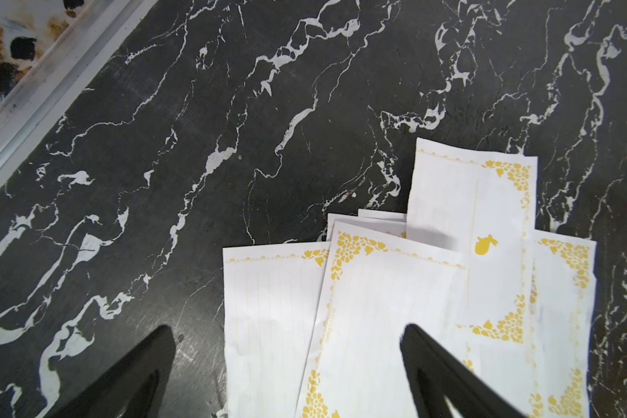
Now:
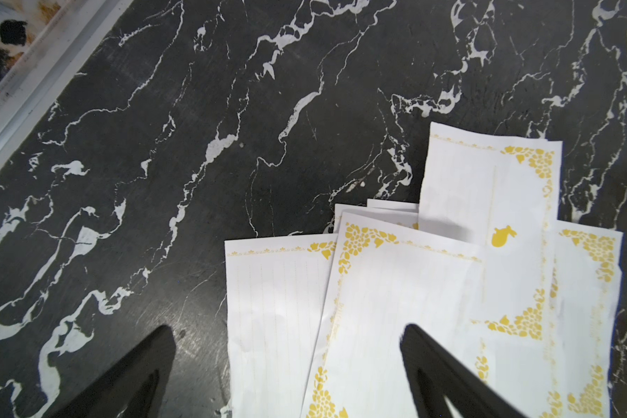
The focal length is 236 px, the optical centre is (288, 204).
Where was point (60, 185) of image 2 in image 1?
[65, 194]
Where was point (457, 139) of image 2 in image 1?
[441, 153]
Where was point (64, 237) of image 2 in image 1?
[68, 243]
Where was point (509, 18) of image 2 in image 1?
[488, 43]
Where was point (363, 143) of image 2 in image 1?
[355, 157]
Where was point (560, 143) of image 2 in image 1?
[535, 158]
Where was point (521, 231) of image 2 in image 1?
[501, 240]
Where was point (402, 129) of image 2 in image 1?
[391, 143]
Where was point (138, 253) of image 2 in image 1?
[139, 259]
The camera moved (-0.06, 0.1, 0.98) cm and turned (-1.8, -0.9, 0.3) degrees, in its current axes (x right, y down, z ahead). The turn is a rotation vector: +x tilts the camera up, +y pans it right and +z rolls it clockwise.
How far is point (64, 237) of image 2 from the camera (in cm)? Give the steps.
Match in image 1: (68, 243)
Lens distortion: small
With the camera's turn undone = (68, 243) rotated by (1.8, 0.9, -0.3) degrees = (76, 236)
Disparity in x = 76 - 64 = 12 px
Pixels from centre = 76 - 288 = -212 px
Depth = (focal length × move right - pixels from centre × move ahead) / disparity = (236 × (-0.06) - (-212) × 0.98) / 12 = (-14.16 - (-207.76)) / 12 = 193.6 / 12 = 16.1 cm
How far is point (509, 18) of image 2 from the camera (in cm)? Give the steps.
Match in image 1: (488, 43)
Lens distortion: small, but non-square pixels can throw off triangulation
Depth by eye ≈ 20.8 cm
